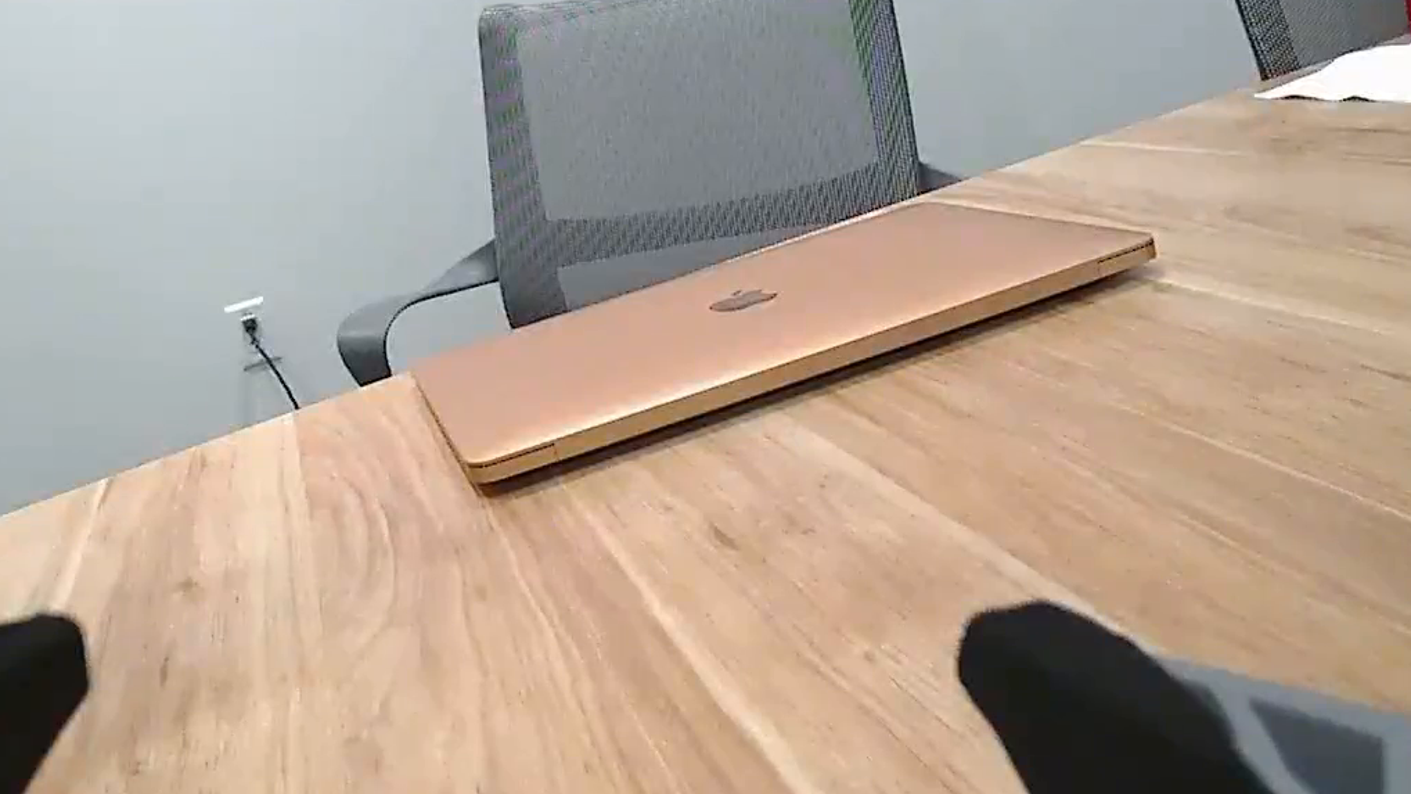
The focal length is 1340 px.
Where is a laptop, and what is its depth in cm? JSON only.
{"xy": [730, 362], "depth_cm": 54.7}
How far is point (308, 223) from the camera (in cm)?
248.7
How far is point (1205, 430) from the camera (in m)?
0.399
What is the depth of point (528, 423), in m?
0.540
